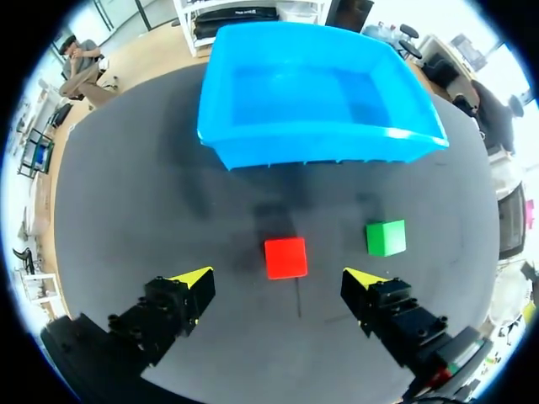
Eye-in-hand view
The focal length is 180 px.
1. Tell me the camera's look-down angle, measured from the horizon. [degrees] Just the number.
80
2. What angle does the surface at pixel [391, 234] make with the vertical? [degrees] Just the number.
88
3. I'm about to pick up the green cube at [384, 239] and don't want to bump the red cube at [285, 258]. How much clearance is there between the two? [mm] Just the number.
69
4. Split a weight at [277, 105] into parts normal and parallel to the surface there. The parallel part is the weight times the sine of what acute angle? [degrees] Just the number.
2
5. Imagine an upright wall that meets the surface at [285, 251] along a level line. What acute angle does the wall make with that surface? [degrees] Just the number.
87
